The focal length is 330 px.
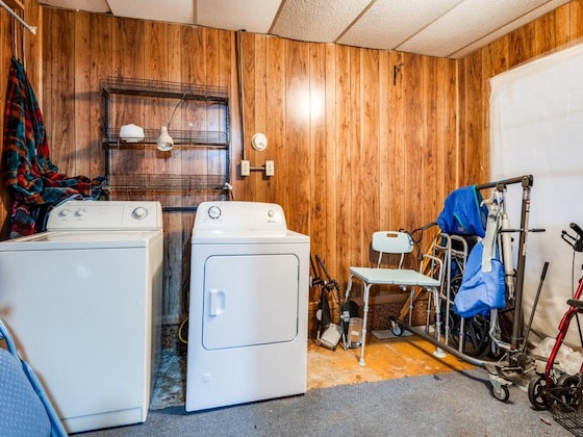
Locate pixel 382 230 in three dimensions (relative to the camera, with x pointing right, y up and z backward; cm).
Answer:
(78, -10, -285)

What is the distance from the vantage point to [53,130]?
2.22 m

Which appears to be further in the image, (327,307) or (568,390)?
(327,307)

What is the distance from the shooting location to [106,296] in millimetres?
1516

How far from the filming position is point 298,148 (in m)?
2.63

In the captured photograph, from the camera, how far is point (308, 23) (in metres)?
2.33

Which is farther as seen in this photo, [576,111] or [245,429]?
[576,111]

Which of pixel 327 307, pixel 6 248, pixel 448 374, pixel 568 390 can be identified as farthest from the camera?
pixel 327 307

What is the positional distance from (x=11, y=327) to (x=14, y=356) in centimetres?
28

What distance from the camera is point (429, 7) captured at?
2.12m

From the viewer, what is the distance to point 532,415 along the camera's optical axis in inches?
66.8

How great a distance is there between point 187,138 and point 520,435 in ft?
8.38

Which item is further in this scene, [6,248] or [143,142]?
[143,142]

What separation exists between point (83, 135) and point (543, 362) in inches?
128

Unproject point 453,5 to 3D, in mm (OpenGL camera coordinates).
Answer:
(1051, 1384, -2096)

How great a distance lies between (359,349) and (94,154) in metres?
2.34

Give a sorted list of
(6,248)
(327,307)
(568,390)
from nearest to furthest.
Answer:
1. (6,248)
2. (568,390)
3. (327,307)

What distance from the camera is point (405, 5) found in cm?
210

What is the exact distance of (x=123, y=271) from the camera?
153cm

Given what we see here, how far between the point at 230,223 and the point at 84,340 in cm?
98

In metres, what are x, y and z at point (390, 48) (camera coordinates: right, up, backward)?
(0.84, 1.44, -2.74)

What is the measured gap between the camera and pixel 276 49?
2.54 metres

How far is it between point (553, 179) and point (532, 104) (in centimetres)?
54
